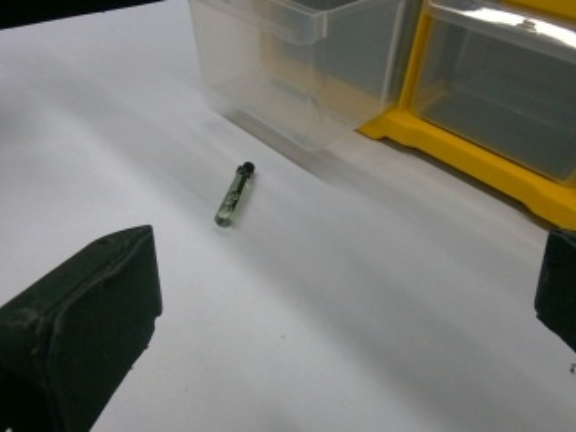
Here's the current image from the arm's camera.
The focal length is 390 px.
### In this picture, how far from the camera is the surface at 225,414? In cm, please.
Around 15.0 centimeters

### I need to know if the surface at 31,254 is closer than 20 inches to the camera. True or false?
True

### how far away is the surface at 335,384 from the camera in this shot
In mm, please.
Around 159 millimeters

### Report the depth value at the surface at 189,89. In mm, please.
Around 335 millimeters

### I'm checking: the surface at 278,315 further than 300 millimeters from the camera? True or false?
False

